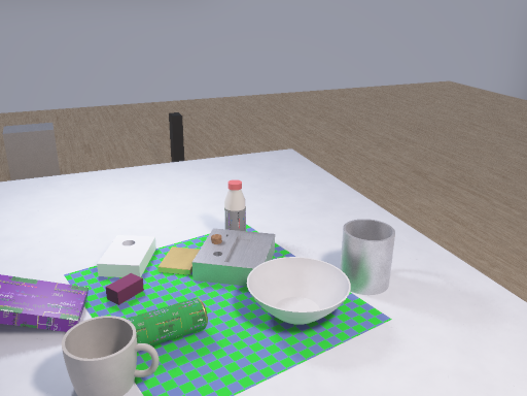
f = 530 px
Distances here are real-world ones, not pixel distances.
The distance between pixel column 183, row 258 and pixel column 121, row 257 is 122 mm.
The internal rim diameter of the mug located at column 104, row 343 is 91 mm.
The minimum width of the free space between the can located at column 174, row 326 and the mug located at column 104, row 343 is 8 mm.
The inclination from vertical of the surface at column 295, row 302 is 90 deg.
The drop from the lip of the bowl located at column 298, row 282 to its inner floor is 56 mm.
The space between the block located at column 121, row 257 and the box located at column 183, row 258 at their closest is 30 mm.
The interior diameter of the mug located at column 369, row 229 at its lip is 87 mm.
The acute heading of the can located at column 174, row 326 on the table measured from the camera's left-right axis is 30 deg.
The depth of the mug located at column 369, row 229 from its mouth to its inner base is 108 mm.
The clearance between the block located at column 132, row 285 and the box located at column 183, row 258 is 63 mm.
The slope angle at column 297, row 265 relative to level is 58 deg.
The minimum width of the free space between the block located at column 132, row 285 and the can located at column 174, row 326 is 102 mm.
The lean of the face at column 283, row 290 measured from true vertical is 47 deg.
